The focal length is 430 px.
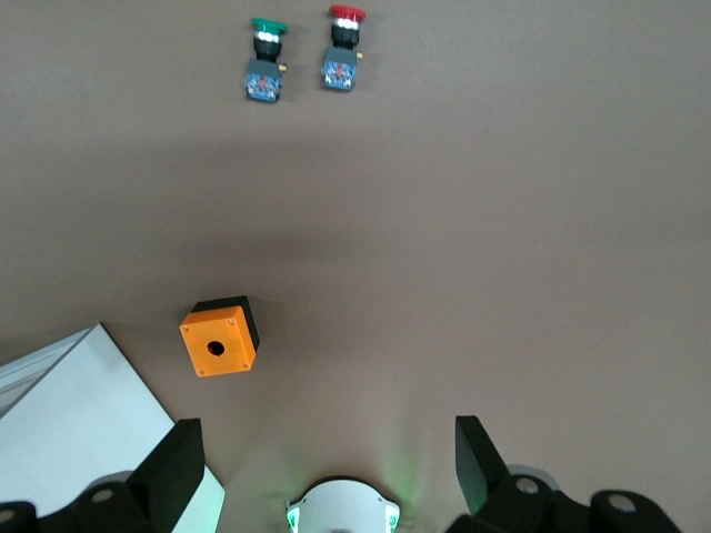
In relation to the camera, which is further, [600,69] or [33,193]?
[33,193]

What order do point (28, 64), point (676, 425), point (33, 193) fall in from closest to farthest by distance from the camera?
1. point (28, 64)
2. point (33, 193)
3. point (676, 425)

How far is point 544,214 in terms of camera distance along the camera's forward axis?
537 mm

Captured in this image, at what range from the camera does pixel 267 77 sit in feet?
1.488

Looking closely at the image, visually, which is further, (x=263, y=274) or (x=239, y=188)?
(x=263, y=274)

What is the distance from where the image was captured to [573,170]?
1.692 feet

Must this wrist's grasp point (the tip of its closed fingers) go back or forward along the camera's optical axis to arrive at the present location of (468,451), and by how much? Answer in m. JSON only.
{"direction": "back", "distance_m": 0.031}

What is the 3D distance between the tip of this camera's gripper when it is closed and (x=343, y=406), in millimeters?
510

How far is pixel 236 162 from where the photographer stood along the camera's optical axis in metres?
0.512

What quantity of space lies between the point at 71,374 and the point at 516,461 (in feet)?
2.147

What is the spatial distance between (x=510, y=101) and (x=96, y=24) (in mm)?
460

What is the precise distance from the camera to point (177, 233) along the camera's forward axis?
54.6cm

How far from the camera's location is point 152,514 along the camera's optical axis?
4.59 inches

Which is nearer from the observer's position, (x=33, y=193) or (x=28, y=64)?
(x=28, y=64)

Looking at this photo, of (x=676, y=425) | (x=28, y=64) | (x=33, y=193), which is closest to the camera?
(x=28, y=64)

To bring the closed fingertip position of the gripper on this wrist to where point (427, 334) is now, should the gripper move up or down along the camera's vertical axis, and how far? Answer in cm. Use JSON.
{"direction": "down", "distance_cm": 3.4}

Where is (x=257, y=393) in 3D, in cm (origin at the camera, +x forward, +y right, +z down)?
(64.2, -15.1, 18.8)

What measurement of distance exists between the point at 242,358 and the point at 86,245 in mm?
250

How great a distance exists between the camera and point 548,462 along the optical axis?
2.282ft

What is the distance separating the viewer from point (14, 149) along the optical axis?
0.504 meters

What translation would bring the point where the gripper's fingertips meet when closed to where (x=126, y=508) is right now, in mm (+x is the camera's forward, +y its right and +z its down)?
(-64, -43, -4)

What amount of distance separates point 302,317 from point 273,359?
0.083 metres

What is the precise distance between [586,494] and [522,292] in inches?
16.40

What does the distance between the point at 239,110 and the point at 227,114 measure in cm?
1.5

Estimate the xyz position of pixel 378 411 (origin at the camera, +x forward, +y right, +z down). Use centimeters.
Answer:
(65.5, 3.1, 21.9)

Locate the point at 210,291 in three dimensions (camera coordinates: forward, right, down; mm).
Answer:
(577, -198, 31)

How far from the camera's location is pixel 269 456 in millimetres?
691
